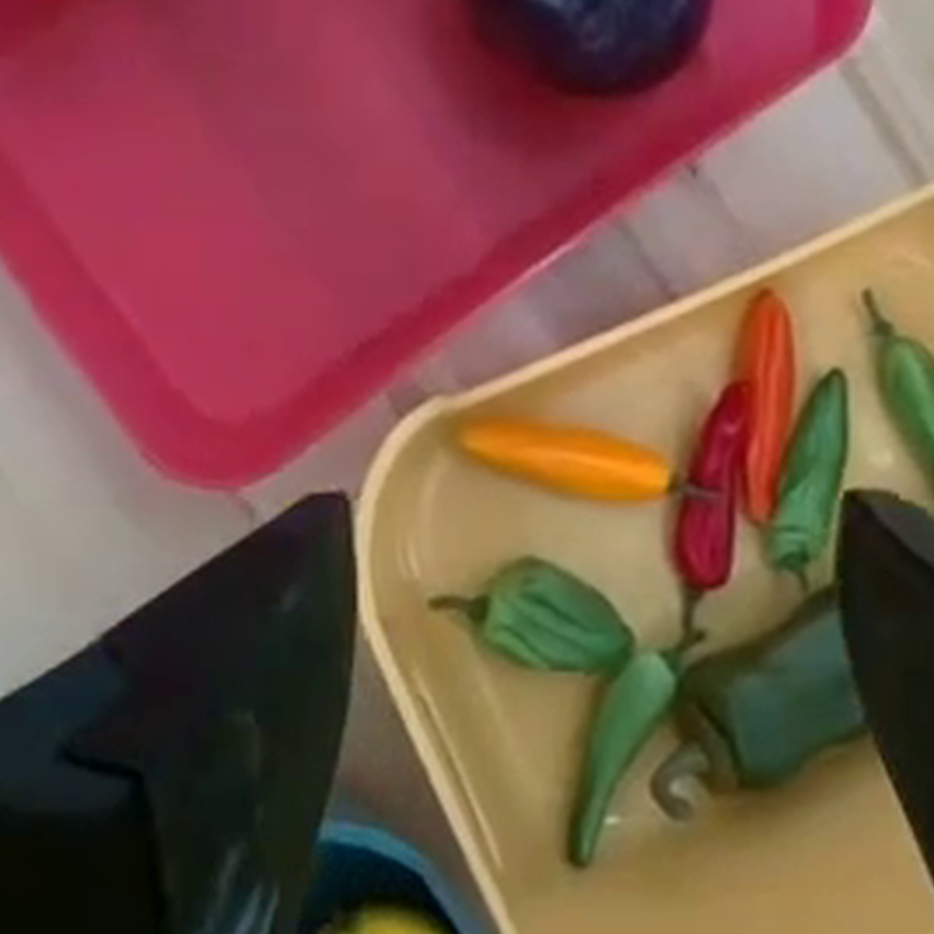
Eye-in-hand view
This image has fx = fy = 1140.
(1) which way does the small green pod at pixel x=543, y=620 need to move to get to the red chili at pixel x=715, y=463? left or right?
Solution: Right.
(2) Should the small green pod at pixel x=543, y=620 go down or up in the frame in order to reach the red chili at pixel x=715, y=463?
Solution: Up.
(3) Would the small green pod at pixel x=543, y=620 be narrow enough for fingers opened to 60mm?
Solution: Yep.
